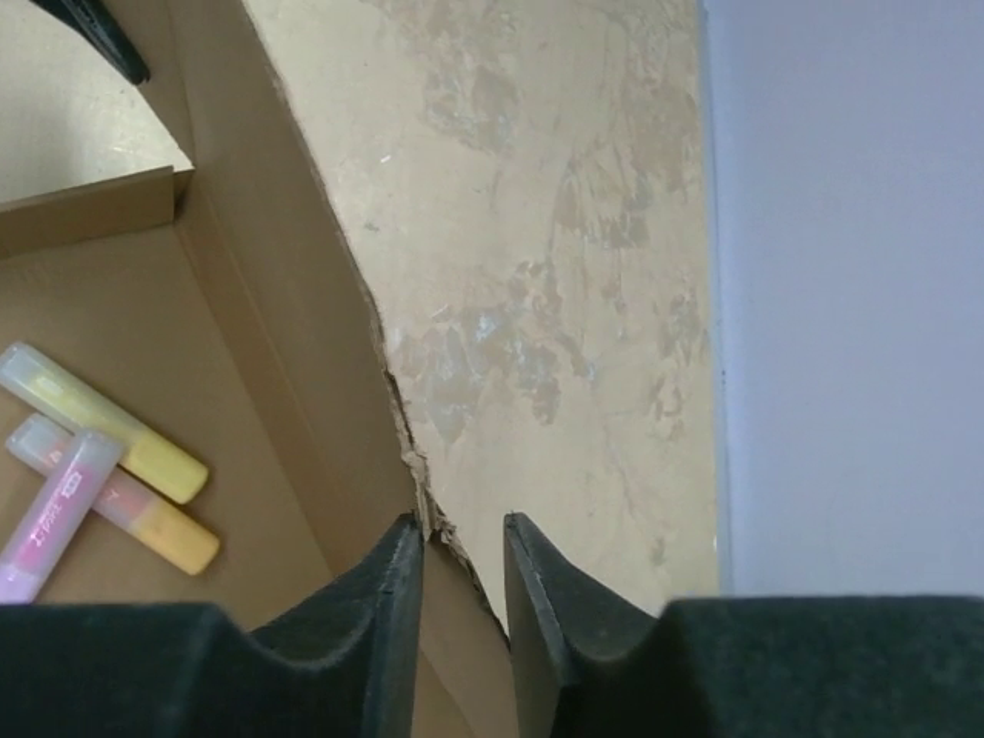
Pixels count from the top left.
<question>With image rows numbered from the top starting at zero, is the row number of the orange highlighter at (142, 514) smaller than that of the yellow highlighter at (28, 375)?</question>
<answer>No</answer>
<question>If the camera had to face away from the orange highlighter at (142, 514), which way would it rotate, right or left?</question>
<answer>Right</answer>
